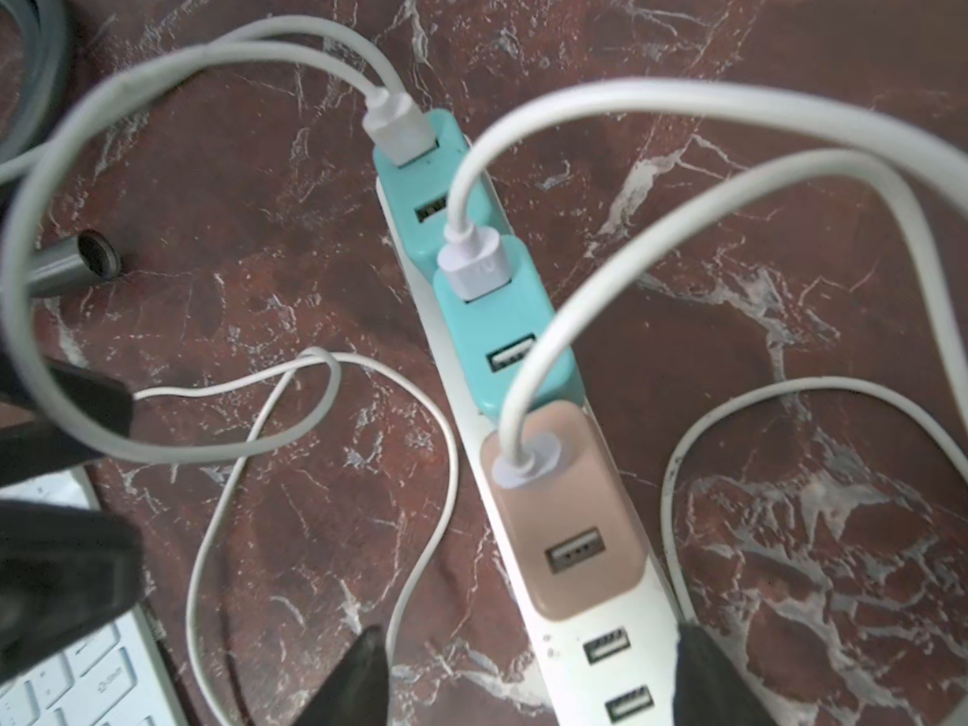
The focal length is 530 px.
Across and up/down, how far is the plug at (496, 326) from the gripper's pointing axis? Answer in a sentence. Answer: The alignment correction needed for the plug at (496, 326) in the tool frame is 0.009 m to the left and 0.036 m up.
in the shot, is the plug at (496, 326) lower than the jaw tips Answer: No.
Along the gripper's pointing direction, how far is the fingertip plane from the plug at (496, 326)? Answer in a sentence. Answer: Along the tool axis, the plug at (496, 326) sits beyond the tool tip by 0.054 m.
